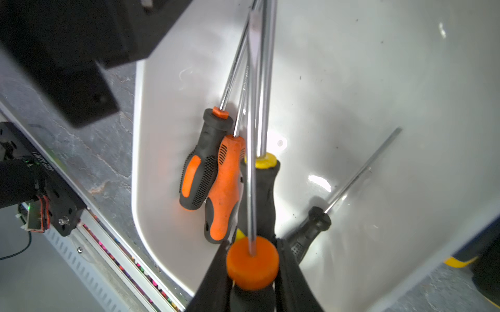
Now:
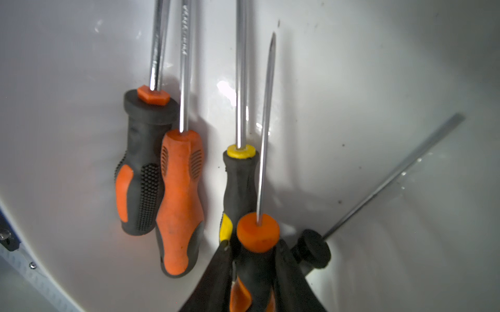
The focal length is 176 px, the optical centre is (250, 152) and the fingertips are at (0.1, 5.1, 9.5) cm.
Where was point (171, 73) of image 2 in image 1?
[232, 101]
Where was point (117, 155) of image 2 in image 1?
[188, 150]
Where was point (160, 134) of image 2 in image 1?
[221, 136]
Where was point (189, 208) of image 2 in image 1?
[233, 188]
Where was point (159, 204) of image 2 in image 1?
[212, 185]
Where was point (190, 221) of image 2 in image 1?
[232, 198]
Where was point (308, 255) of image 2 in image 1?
[316, 221]
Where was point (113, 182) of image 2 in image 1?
[182, 169]
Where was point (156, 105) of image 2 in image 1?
[222, 118]
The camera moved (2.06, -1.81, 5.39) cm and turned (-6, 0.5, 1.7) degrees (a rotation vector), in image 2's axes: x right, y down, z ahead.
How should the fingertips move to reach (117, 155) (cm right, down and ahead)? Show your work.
In image 1: (188, 150)
Lens distortion: small
Corrected for the turn = (188, 150) rotated by (6, -0.5, -1.7) degrees = (186, 133)
Disparity in x = 186 − 117 = 69 px
Pixels from centre = 186 − 250 = -64 px
Depth = (focal length × move right − pixels from centre × move ahead) ÷ disparity = (176 × 2.06 − (-64) × 5.39) ÷ 69 = (362.56 − (-344.96)) ÷ 69 = 707.52 ÷ 69 = 10.3 cm
Right of the camera = (x − centre x) × depth ÷ focal length = (117 − 250) × 10.3 ÷ 176 = -7.8 cm
Down from the camera = (y − centre y) × depth ÷ focal length = (155 − 152) × 10.3 ÷ 176 = 0.2 cm
From the fingertips = (right, down, depth) − fingertips = (-7.8, 0.2, 10.3) − (0.1, 5.1, 9.5) = (-7.9, -4.9, 0.8) cm
Would the fingertips close on that exact spot? no
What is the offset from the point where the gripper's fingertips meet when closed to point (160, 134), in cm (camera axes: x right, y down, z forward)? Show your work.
In image 1: (221, 136)
Lens distortion: small
Corrected for the turn = (221, 136) rotated by (6, -0.5, -1.7) degrees = (218, 118)
Disparity in x = 218 − 160 = 58 px
Pixels from centre = 218 − 250 = -32 px
Depth = (focal length × move right − pixels from centre × move ahead) ÷ disparity = (176 × 2.06 − (-32) × 5.39) ÷ 58 = (362.56 − (-172.48)) ÷ 58 = 535.04 ÷ 58 = 9.2 cm
Right of the camera = (x − centre x) × depth ÷ focal length = (160 − 250) × 9.2 ÷ 176 = -4.7 cm
Down from the camera = (y − centre y) × depth ÷ focal length = (134 − 152) × 9.2 ÷ 176 = -0.9 cm
From the fingertips = (right, down, depth) − fingertips = (-4.7, -0.9, 9.2) − (0.1, 5.1, 9.5) = (-4.8, -6.0, -0.3) cm
Would the fingertips close on that exact spot? no
